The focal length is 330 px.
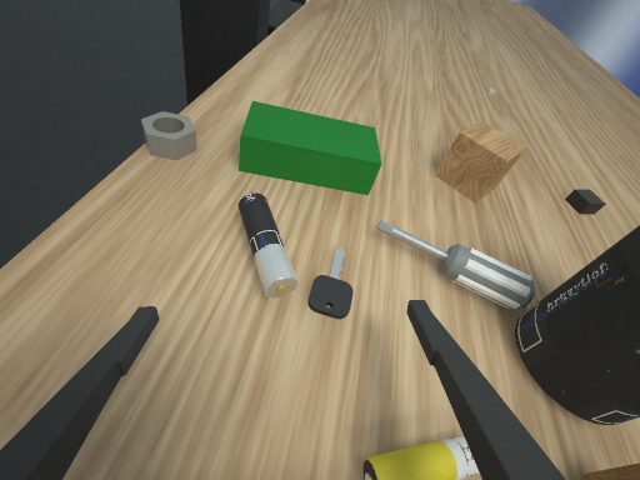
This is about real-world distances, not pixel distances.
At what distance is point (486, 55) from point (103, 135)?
5.404ft

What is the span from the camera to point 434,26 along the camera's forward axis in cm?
69.4

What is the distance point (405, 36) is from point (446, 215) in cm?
47.9

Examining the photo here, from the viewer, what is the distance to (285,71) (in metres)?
0.38

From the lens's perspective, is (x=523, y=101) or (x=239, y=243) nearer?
(x=239, y=243)

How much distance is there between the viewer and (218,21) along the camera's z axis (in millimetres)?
1139

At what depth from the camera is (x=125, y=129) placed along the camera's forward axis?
1.64 meters

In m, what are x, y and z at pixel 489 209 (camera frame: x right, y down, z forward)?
(0.143, -0.026, 0.280)

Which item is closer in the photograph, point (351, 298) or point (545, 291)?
point (351, 298)

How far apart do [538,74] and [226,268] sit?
71.0cm

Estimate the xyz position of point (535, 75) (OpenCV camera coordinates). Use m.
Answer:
(0.396, -0.302, 0.608)

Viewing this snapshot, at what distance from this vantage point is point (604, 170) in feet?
1.27

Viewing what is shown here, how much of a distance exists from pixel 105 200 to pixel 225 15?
1.20 m

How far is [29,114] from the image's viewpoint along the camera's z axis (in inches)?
61.28

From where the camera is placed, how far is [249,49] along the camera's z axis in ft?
3.88

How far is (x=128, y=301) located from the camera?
15.9 centimetres

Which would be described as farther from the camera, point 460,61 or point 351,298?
point 460,61
